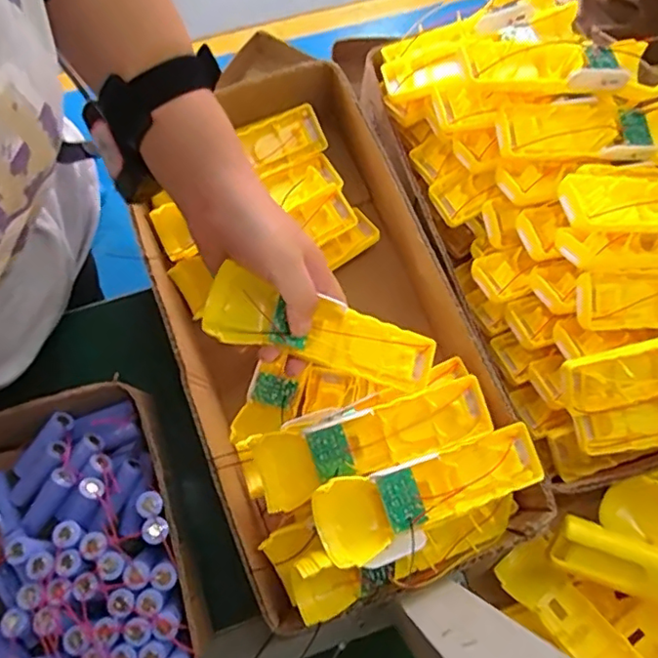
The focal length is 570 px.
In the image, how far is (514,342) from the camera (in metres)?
0.47

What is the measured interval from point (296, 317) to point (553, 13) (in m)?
0.35

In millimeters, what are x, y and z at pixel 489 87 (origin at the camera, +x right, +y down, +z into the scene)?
(120, -181, 427)

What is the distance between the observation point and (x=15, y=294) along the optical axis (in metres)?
0.40

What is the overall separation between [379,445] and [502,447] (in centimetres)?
8.8

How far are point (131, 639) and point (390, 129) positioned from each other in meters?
0.45

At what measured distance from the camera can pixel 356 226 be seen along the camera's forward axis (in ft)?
1.66

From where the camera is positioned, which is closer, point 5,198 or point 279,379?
point 5,198

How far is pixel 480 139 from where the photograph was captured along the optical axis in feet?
1.52

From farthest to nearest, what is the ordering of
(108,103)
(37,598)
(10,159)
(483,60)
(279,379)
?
(279,379) → (483,60) → (37,598) → (108,103) → (10,159)

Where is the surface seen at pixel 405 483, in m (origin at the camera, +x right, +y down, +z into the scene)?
(0.049, 0.098, 0.363)

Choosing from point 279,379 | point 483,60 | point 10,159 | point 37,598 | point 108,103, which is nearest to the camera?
point 10,159

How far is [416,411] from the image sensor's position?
1.298 ft

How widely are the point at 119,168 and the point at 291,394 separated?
8.54 inches

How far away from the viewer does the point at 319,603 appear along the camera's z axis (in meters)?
0.38

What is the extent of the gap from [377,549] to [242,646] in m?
0.17

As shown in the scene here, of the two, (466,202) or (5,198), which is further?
(466,202)

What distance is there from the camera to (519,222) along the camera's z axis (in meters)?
0.44

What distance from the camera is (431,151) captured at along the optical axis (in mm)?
505

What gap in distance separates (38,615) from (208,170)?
317 millimetres

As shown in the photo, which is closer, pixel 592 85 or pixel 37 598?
pixel 37 598

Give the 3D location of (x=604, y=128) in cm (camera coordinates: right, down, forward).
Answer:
(21.0, -15.2, 43.4)

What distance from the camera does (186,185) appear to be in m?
0.35
